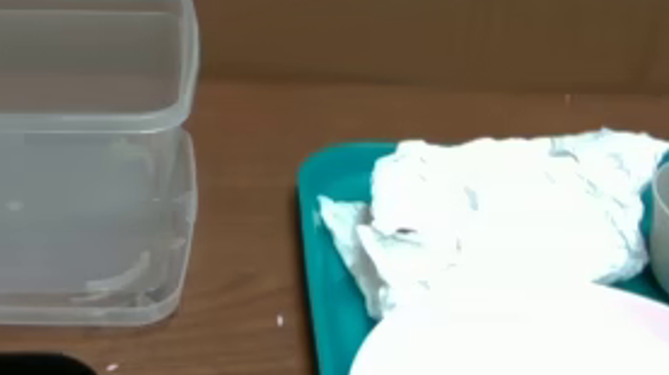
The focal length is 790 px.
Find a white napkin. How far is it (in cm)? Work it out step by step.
Location: (503, 214)
Edges: (334, 237), (640, 192)
Size in the image = sqrt((640 - 334)**2 + (237 - 192)**2) = 309 px
True size ~ 15.6 cm
Depth = focal length * true size / size in the image = 790 * 15.6 / 309 = 39.9 cm
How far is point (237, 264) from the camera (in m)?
0.407
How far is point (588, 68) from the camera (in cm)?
60.8
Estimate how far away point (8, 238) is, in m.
0.353
